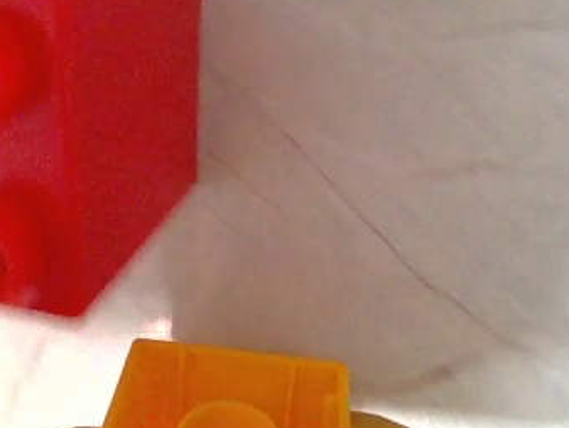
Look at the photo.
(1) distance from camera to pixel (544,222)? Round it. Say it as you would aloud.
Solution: Nine centimetres
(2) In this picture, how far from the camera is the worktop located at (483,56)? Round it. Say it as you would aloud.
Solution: Eight centimetres
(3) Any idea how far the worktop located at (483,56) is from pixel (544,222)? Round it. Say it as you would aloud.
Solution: Two centimetres
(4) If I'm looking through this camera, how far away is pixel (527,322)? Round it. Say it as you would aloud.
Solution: Nine centimetres
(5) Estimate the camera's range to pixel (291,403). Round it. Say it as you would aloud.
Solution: Nine centimetres
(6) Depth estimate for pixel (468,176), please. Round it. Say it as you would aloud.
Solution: Nine centimetres
